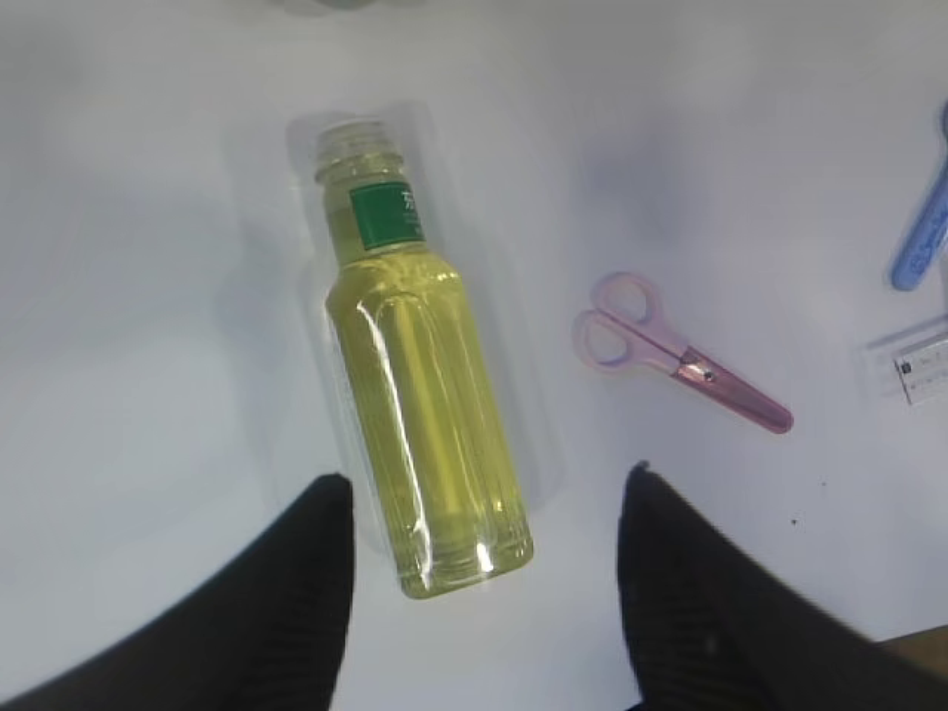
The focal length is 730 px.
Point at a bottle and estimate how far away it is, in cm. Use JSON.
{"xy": [396, 302], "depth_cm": 30.6}
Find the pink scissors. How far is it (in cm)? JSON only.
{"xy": [649, 344], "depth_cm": 37.5}
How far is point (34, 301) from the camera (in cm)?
33.8
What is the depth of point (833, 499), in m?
0.385
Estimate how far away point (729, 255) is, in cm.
38.7
